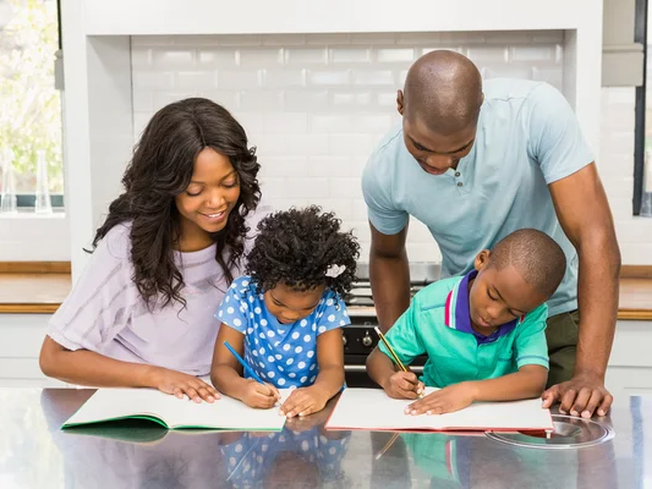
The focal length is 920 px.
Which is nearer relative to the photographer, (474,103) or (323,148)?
(474,103)

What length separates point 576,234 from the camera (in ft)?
6.30

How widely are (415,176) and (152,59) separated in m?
1.95

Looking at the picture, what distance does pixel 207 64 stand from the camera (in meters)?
3.72

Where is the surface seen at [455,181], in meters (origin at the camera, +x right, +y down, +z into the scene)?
(0.29, -0.14, 2.07)

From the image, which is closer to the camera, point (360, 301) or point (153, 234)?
point (153, 234)

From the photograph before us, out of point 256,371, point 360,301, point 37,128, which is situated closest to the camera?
point 256,371

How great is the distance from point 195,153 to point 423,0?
1486 millimetres

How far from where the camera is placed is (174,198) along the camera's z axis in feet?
6.78

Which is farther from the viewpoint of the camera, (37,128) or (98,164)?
(37,128)

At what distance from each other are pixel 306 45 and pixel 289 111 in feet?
0.89

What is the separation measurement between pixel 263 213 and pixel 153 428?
0.76 metres

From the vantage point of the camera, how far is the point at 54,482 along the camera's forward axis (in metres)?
1.37

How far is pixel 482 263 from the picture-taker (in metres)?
1.99

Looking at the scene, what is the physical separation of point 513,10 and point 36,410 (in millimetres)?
2146

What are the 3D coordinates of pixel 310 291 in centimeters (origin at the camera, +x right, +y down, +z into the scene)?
(-3, 10, 192)

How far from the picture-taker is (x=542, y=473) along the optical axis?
1.37m

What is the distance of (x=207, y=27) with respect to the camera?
10.7 ft

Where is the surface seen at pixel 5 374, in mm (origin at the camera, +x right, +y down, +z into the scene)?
(-1176, 478, 3390)

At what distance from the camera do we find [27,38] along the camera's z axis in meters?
4.11

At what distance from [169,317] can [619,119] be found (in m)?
2.31

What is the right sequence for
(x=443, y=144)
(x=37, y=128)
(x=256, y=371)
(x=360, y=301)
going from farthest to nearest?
(x=37, y=128), (x=360, y=301), (x=256, y=371), (x=443, y=144)

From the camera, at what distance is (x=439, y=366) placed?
2.05 m
